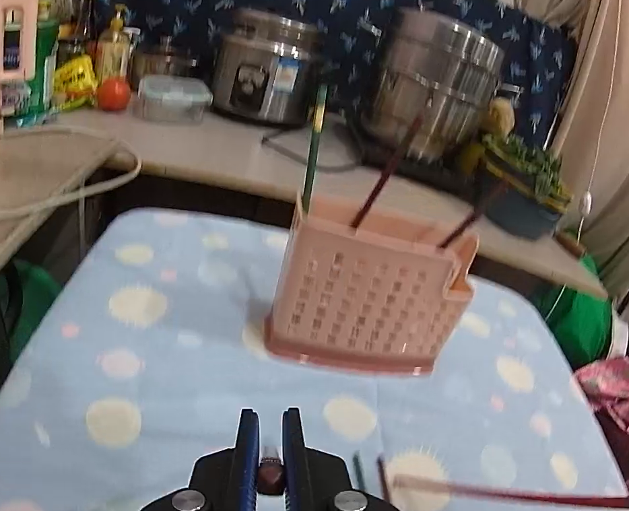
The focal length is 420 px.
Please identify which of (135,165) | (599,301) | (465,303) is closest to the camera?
(465,303)

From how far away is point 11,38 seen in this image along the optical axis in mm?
470

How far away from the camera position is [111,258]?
17.56 inches

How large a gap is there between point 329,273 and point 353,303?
0.04m

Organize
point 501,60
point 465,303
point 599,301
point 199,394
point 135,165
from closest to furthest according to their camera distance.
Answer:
point 199,394, point 465,303, point 135,165, point 501,60, point 599,301

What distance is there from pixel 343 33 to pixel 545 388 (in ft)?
3.28

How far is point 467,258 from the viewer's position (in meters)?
0.41

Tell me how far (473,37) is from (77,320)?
0.84 meters

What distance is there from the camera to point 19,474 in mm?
208

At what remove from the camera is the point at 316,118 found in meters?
0.35

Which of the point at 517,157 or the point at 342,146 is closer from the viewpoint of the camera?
the point at 517,157

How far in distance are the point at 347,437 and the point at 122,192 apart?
0.59 meters

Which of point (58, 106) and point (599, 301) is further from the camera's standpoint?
point (599, 301)

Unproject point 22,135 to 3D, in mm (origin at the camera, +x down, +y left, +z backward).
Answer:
(-213, 458, -528)

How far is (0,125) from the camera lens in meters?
0.50

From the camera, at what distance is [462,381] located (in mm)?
431

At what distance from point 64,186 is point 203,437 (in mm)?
341

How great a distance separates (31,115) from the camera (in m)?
0.60

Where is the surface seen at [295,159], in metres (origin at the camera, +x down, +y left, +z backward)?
(-0.183, 0.033, -0.776)

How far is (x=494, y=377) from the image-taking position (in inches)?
17.83

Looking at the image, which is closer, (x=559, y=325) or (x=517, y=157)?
(x=517, y=157)

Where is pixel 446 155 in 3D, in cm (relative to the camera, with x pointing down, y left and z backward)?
(-22.8, -29.8, -88.3)

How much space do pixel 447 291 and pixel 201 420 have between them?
0.24 metres
